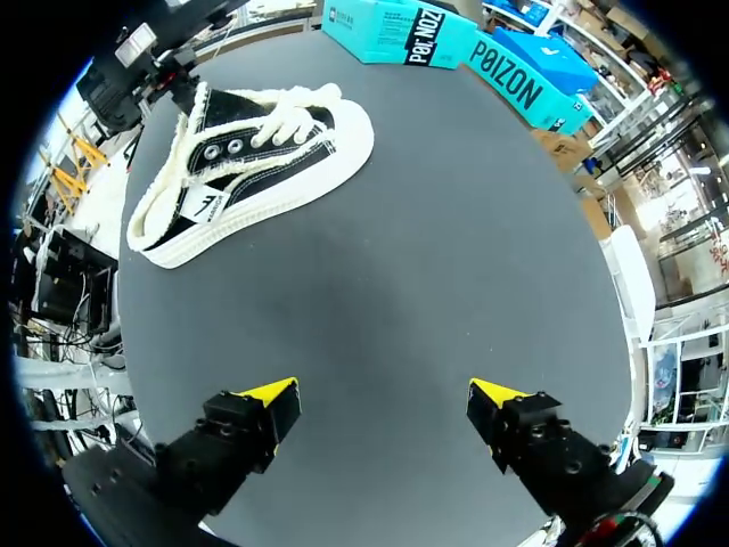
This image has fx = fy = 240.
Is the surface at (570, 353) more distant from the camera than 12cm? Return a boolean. True
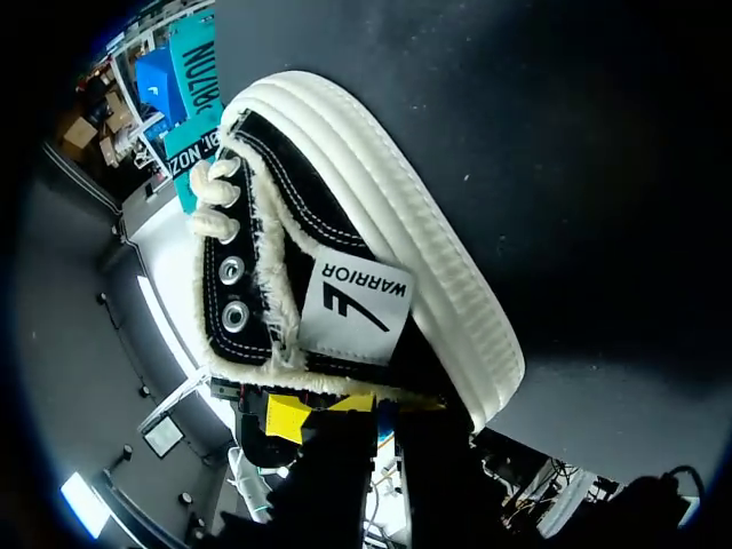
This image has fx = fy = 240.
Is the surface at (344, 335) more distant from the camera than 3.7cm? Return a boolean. True
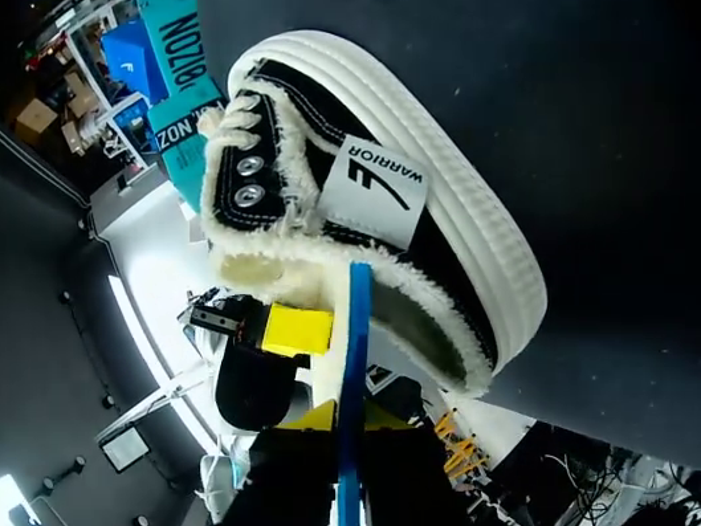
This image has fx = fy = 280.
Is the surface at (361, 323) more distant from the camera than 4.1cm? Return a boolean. True
